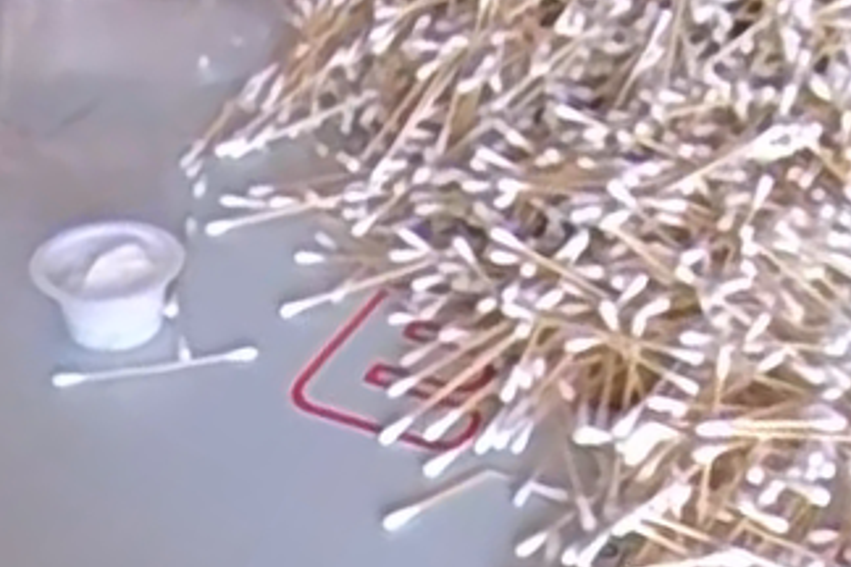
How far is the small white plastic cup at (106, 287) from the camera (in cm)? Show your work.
Edges: (28, 265), (183, 265)
Actual size ≈ 5.8 cm
Apparent size = 183 - 28 = 155 px
Focal length ≈ 1620 px
Depth = focal length × actual size / apparent size = 1620 × 5.8 / 155 = 60.6 cm
